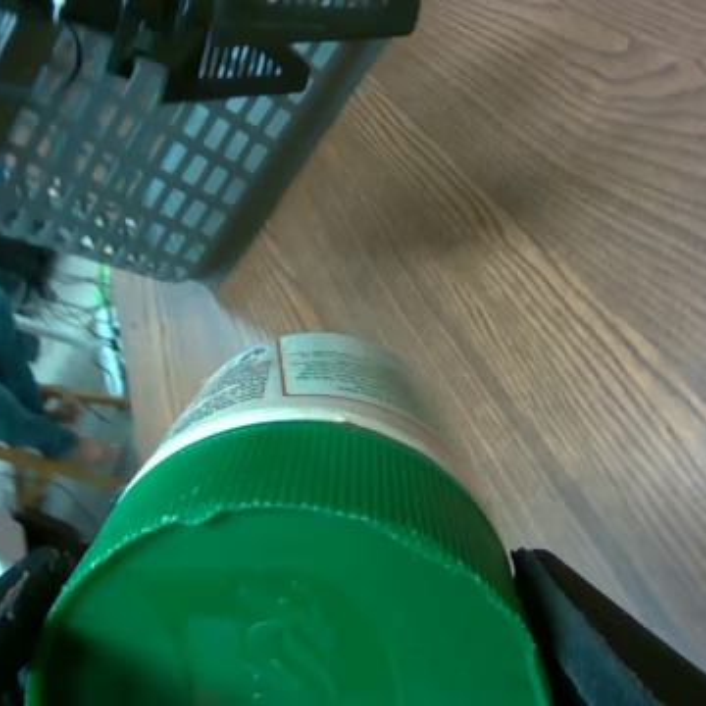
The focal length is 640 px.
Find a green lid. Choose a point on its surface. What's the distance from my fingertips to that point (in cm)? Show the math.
Where the fingertips would meet: pixel (306, 583), depth ≈ 9.5 cm
Green lid: pixel (289, 581), depth ≈ 7.6 cm
Forward = object depth - fingertip depth = 7.6 - 9.5 = -1.9 cm
Right of the fingertips ≈ -0.2 cm
Down from the fingertips ≈ -0.7 cm
Total distance = √(forward² + right² + down²) = √((-1.9)² + (-0.2)² + (-0.7)²) = 2.0 cm
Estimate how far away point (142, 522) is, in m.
0.08
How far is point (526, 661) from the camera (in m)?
0.08
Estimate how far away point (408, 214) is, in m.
0.48
